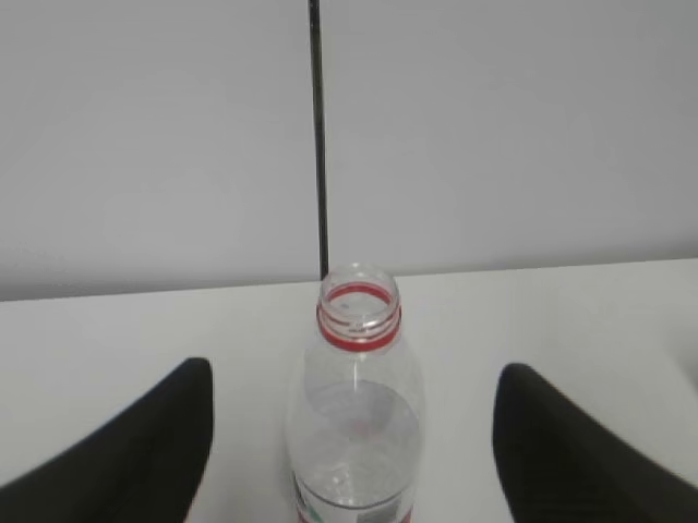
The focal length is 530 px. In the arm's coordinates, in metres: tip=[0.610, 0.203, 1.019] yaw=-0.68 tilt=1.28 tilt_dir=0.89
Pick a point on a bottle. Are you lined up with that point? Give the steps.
Bottle: pixel (357, 403)
Where the gripper would land if it went straight down: below the image
Offset right in the image ≈ -0.002 m
Offset up in the image ≈ 0.051 m
Image right, in the arm's axes = (cos(yaw), sin(yaw)) = (cos(-0.68), sin(-0.68)) = (0.778, -0.629)
Image up, in the arm's axes = (-sin(yaw), cos(yaw)) = (0.629, 0.778)
Move = offset right × image right + offset up × image up = -0.002 × (0.778, -0.629) + 0.051 × (0.629, 0.778) = (0.031, 0.041) m
Goal = tip + move = (0.610, 0.203) + (0.031, 0.041) = (0.641, 0.244) m
Distance to move = √(0.031² + 0.041²) = 0.051 m
Lined up (within 0.02 m)? 0.051 ≥ 0.02, so no
